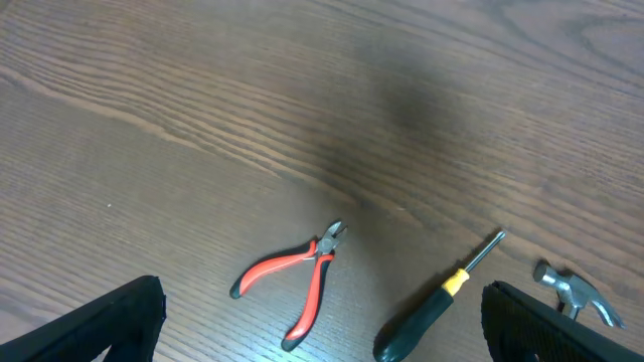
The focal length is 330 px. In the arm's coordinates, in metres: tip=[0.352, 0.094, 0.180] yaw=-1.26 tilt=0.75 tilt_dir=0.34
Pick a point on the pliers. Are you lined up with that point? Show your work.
Pliers: pixel (316, 250)
Where the gripper would land, going straight down: (328, 285)
Error right in the picture: about -0.011 m
Error up in the picture: about 0.029 m
Picture right, in the arm's axes = (cos(yaw), sin(yaw)) = (cos(-1.26), sin(-1.26)) = (0.306, -0.952)
Picture up, in the arm's axes = (-sin(yaw), cos(yaw)) = (0.952, 0.306)
Move = error right * picture right + error up * picture up = -0.011 * (0.306, -0.952) + 0.029 * (0.952, 0.306) = (0.024, 0.019) m
Goal = tip + move = (0.352, 0.094) + (0.024, 0.019) = (0.376, 0.113) m
Length of the move = sqrt(0.024^2 + 0.019^2) = 0.031 m
Lined up (within 0.02 m)? 0.031 >= 0.02, so no
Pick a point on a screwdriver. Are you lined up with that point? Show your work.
Screwdriver: pixel (394, 345)
Where the gripper would land, going straight down: (328, 285)
Error right in the picture: about 0.051 m
Error up in the picture: about -0.044 m
Picture right, in the arm's axes = (cos(yaw), sin(yaw)) = (cos(-1.26), sin(-1.26)) = (0.306, -0.952)
Picture up, in the arm's axes = (-sin(yaw), cos(yaw)) = (0.952, 0.306)
Move = error right * picture right + error up * picture up = 0.051 * (0.306, -0.952) + (-0.044) * (0.952, 0.306) = (-0.026, -0.062) m
Goal = tip + move = (0.352, 0.094) + (-0.026, -0.062) = (0.326, 0.032) m
Length of the move = sqrt((-0.026)^2 + (-0.062)^2) = 0.067 m
Lined up (within 0.02 m)? 0.067 >= 0.02, so no
